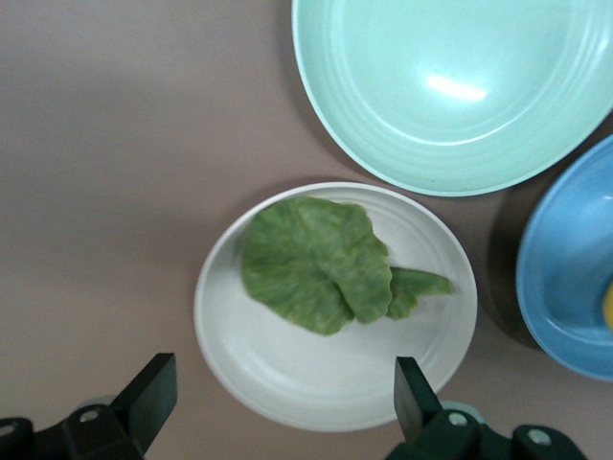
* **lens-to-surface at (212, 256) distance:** 0.247 metres
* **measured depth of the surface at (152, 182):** 0.258 metres
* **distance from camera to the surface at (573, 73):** 0.223 metres
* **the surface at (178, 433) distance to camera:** 0.324 metres
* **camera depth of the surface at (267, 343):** 0.285 metres
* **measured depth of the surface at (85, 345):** 0.297 metres
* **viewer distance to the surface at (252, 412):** 0.318 metres
